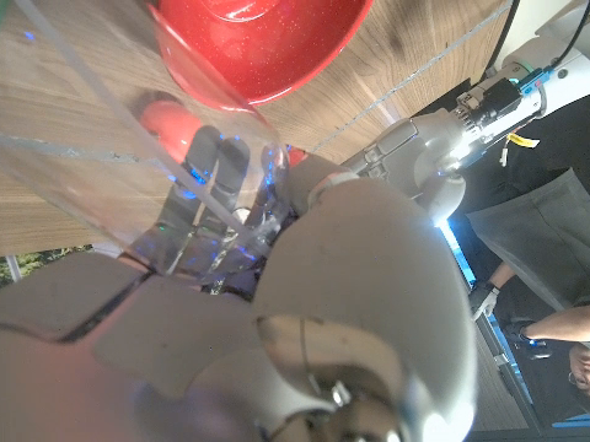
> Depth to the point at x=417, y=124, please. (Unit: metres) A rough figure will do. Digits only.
0.35
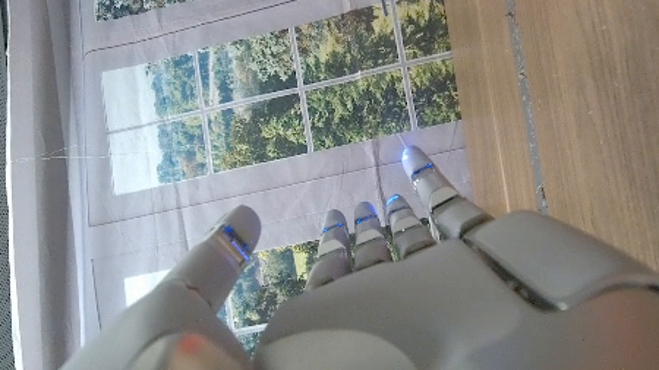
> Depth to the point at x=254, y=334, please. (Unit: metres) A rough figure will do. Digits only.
0.61
